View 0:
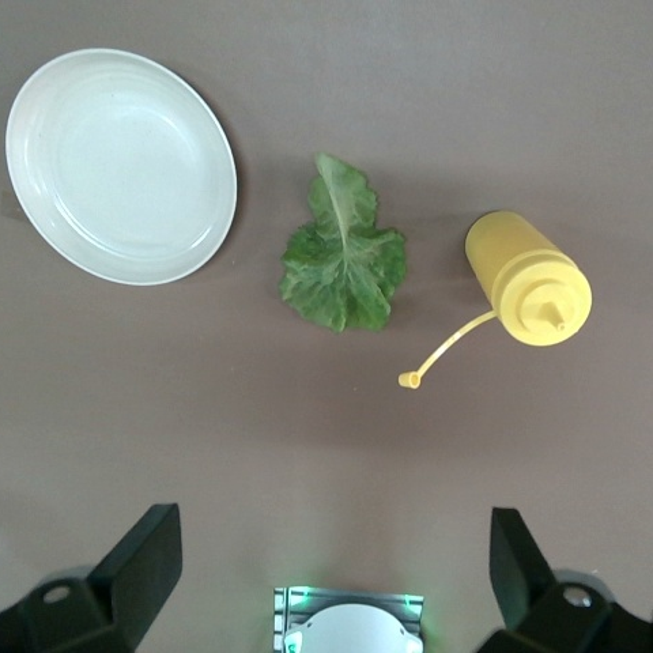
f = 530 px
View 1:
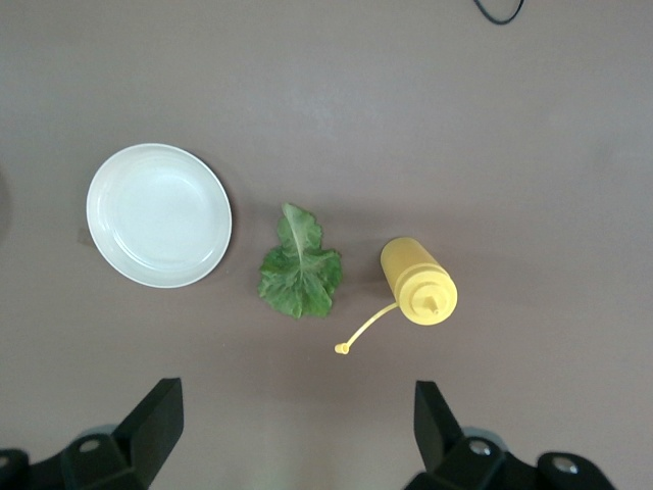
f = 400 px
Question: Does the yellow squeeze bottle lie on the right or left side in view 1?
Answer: Right

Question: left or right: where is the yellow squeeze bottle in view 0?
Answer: Right

